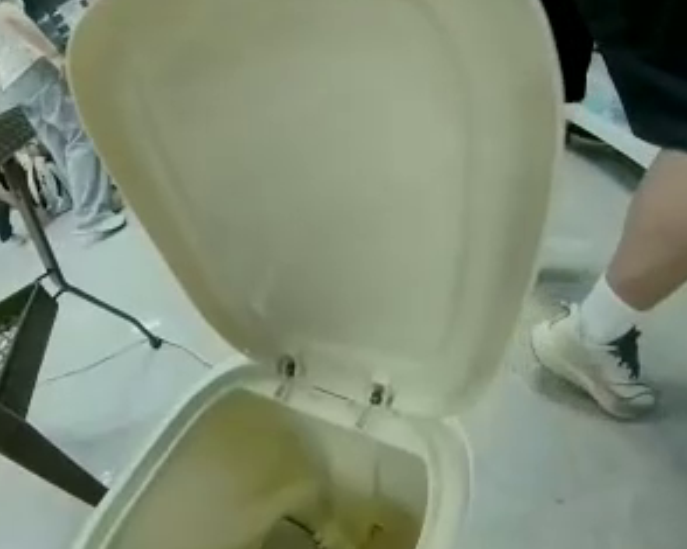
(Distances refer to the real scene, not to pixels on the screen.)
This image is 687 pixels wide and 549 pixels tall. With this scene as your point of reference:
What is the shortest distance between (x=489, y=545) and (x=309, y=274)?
21.27 inches

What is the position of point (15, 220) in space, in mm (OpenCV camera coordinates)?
(-2348, -610, 1979)

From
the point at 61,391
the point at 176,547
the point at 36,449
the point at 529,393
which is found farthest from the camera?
the point at 61,391

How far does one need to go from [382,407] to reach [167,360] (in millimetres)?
777

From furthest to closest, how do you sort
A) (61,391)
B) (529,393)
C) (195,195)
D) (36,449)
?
(61,391)
(529,393)
(36,449)
(195,195)

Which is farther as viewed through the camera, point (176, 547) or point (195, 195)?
point (176, 547)

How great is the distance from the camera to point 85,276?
4.231 feet

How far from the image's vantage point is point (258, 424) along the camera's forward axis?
10.91 inches

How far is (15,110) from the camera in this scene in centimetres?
45.1

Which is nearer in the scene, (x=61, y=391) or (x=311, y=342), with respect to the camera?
(x=311, y=342)

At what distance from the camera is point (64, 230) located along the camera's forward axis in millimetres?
1856

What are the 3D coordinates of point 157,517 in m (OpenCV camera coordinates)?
(-0.137, 0.189, 0.204)

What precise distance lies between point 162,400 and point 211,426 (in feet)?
1.978

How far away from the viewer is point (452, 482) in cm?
19.8

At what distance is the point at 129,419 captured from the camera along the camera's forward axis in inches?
27.05

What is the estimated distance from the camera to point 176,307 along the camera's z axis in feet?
3.279

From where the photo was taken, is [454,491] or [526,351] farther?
[526,351]

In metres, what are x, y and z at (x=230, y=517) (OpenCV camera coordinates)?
(-0.101, 0.243, 0.286)

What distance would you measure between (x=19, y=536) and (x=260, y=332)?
899 mm

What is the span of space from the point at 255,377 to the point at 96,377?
85.7cm

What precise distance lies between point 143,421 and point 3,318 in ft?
1.366

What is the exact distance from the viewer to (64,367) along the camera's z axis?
85.9 centimetres

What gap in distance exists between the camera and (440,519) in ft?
0.593
